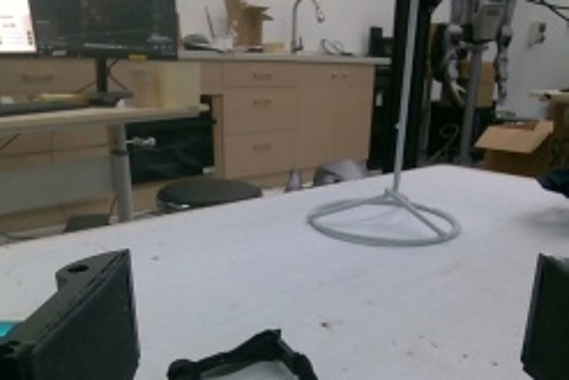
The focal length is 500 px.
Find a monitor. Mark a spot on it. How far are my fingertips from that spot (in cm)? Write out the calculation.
Where the fingertips would meet: at (323, 288), depth ≈ 11.4 cm
Monitor: at (102, 19), depth ≈ 176.5 cm
Ahead = object depth - fingertip depth = 176.5 - 11.4 = 165.1 cm
Right of the fingertips ≈ -64.4 cm
Down from the fingertips ≈ -84.6 cm
Straight-line distance = sqrt(ahead^2 + right^2 + down^2) = sqrt(165.1^2 + (-64.4)^2 + (-84.6)^2) = 196.4 cm
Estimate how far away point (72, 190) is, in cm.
188.5
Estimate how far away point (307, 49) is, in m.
3.430
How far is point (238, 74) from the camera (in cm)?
287.9
